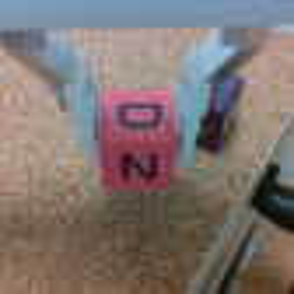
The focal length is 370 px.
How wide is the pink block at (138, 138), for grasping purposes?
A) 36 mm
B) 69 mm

A

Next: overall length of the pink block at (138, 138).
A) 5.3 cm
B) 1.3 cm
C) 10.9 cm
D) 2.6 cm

A

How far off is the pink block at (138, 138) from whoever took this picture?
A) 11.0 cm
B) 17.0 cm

B

